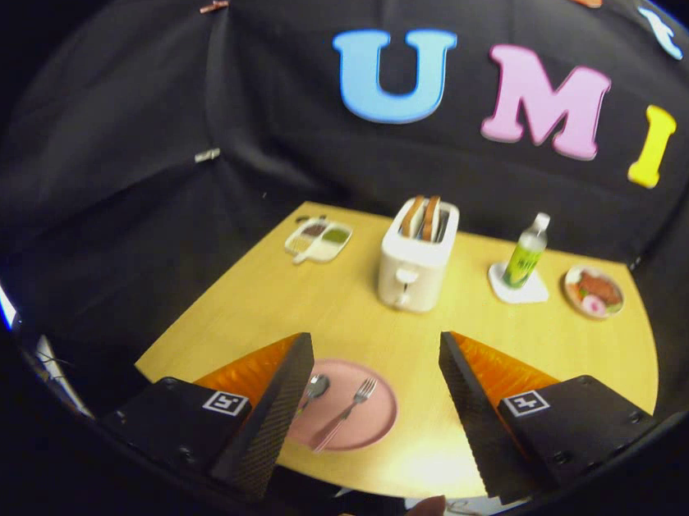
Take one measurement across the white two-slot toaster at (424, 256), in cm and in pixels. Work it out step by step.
Physical span ≈ 12.3 cm
Edge pixels: (381, 244), (448, 263)
Span in the image = √((448 - 381)² + (263 - 244)²) = 70 px
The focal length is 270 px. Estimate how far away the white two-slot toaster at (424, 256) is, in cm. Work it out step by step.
Distance = focal length · physical span / span in the image = 270 · 12.3 / 70 = 47.4 cm
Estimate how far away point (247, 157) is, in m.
0.847
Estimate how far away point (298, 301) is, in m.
0.547
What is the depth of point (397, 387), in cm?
37.4
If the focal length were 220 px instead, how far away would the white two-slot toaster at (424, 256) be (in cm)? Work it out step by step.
Distance = focal length · physical span / span in the image = 220 · 12.3 / 70 = 38.7 cm
